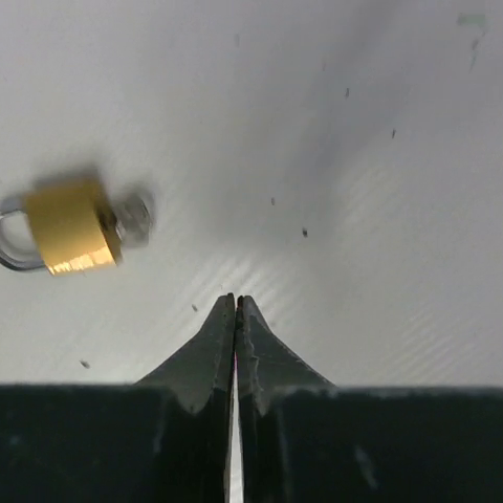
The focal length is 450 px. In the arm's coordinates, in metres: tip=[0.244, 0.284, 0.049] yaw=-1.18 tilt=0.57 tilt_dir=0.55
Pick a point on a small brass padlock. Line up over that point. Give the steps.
Small brass padlock: at (83, 227)
Where the gripper would land: (246, 258)
Offset right in the picture ≈ -0.063 m
Offset up in the picture ≈ 0.015 m
Picture right, in the arm's axes = (cos(yaw), sin(yaw)) = (cos(-1.18), sin(-1.18)) = (0.381, -0.925)
Picture up, in the arm's axes = (-sin(yaw), cos(yaw)) = (0.925, 0.381)
Move = offset right × picture right + offset up × picture up = -0.063 × (0.381, -0.925) + 0.015 × (0.925, 0.381) = (-0.010, 0.064) m
New position = tip + move = (0.244, 0.284) + (-0.010, 0.064) = (0.234, 0.348) m
Distance to move = √((-0.010)² + 0.064²) = 0.065 m
Already lined up (within 0.02 m)? 0.065 ≥ 0.02, so no
